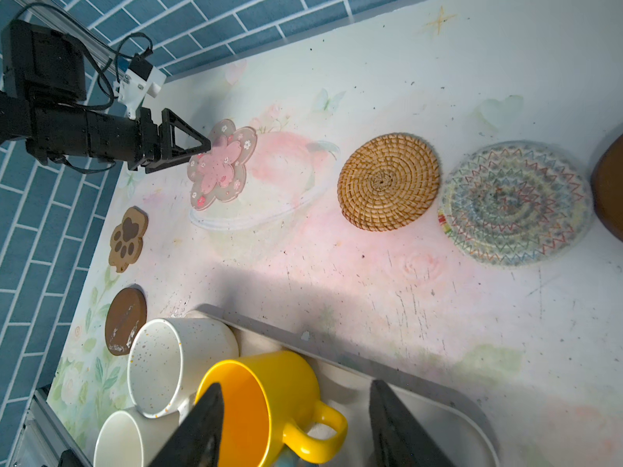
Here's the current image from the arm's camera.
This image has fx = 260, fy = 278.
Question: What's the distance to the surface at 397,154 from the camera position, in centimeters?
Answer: 30.6 cm.

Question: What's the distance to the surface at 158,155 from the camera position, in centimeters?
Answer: 36.2 cm.

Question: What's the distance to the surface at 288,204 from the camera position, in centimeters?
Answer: 35.7 cm.

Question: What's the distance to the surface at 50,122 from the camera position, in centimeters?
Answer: 28.2 cm.

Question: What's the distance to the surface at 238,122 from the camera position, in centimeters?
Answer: 44.8 cm.

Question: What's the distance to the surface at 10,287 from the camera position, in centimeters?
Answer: 48.5 cm.

